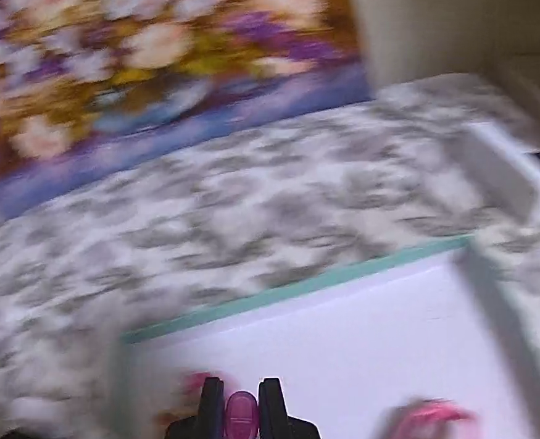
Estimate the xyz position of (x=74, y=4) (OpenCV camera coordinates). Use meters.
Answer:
(-0.219, -0.270, 0.358)

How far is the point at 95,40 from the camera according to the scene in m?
0.392

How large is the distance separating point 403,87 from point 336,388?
42.3cm

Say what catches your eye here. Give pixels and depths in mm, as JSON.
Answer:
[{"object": "slim magenta comb", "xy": [240, 418], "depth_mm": 103}, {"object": "tray", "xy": [292, 292], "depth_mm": 280}]

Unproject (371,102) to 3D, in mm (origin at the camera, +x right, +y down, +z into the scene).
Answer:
(135, -158, 478)

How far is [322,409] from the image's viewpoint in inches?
9.15

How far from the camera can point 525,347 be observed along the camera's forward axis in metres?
0.208

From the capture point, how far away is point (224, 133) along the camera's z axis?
49.0cm

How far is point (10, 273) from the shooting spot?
417mm

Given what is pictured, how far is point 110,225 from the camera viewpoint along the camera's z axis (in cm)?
42.0

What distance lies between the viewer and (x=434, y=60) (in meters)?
0.522

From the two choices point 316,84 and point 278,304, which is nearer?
point 278,304

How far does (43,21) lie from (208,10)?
20.2 cm

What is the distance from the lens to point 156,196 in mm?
436

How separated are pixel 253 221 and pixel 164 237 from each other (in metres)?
0.094

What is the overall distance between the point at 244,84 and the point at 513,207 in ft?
1.092

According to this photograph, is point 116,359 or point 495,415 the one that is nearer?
point 495,415
